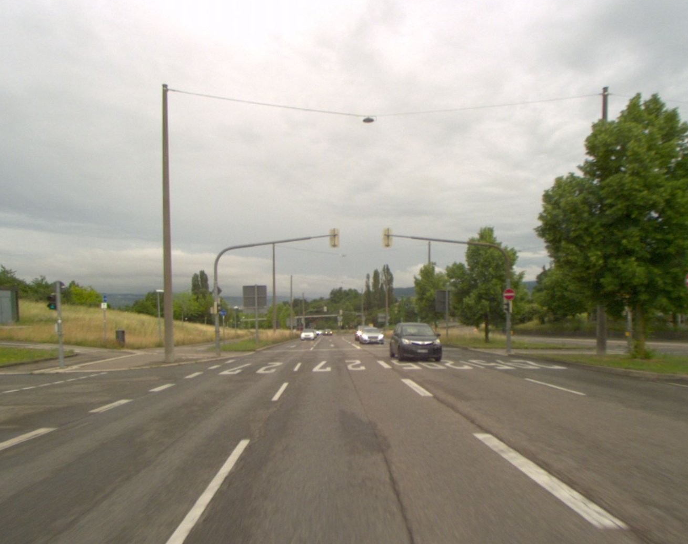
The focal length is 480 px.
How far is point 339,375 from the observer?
1493 cm

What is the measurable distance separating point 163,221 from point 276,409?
14.1 m

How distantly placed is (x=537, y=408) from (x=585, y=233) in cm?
1044

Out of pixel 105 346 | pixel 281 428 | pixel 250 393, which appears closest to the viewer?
pixel 281 428

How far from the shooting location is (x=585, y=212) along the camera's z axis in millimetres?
17122

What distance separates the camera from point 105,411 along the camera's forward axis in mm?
9560

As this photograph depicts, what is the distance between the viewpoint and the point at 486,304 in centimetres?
3268

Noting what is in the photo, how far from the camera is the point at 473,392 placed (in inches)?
435

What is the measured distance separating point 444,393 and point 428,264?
41922 millimetres

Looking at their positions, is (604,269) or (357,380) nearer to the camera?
(357,380)

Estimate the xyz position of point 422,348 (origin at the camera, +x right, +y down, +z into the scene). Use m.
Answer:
(3.26, 3.21, 19.62)

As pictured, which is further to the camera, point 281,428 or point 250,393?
point 250,393

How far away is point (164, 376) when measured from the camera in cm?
1597

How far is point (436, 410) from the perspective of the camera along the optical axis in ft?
28.5

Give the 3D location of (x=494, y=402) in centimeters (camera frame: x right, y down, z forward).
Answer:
(311, 270, 968)

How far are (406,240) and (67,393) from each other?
17783 mm

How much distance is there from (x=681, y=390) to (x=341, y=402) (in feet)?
26.6

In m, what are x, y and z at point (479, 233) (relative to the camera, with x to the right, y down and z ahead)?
(9.83, -2.63, 35.50)

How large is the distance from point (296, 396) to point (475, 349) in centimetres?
2093

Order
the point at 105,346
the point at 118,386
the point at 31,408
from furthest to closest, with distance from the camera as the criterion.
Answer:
the point at 105,346 > the point at 118,386 > the point at 31,408

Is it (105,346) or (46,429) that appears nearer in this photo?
(46,429)

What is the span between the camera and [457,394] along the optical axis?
35.2 ft

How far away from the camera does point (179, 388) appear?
42.5 ft
